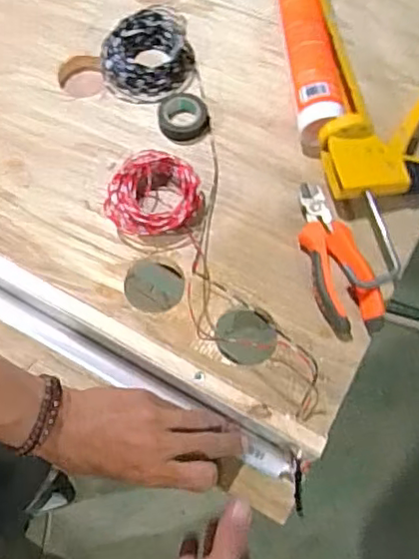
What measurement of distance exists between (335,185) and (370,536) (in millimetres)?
987

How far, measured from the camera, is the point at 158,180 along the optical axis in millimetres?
613

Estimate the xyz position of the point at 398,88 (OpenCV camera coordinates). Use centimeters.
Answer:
(20.8, -21.3, 68.7)

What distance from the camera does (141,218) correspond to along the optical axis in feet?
1.896

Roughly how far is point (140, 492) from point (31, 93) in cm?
97.2

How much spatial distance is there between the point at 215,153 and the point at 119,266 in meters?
0.163

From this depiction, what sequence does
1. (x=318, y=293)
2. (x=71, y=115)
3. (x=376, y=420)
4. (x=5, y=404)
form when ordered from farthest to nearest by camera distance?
(x=376, y=420)
(x=71, y=115)
(x=318, y=293)
(x=5, y=404)

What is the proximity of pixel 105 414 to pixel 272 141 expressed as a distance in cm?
34.8

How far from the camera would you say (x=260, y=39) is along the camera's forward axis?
27.98 inches

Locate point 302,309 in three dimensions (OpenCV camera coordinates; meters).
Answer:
(0.086, 0.028, 0.571)

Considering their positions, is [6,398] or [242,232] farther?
[242,232]

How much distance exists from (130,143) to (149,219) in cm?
11.6

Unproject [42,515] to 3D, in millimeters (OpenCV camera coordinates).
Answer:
(-372, 523, 1312)

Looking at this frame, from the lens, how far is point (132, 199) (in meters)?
0.580

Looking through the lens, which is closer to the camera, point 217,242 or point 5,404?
point 5,404

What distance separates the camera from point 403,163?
59.5cm

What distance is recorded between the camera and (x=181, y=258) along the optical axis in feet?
1.935

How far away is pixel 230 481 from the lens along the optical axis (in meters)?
0.509

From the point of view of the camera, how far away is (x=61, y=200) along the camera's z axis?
61.7 centimetres

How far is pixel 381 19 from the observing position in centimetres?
71.7

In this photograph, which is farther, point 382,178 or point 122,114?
point 122,114

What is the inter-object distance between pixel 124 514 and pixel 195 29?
104.3cm

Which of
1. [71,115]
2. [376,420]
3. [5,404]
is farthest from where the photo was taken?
[376,420]
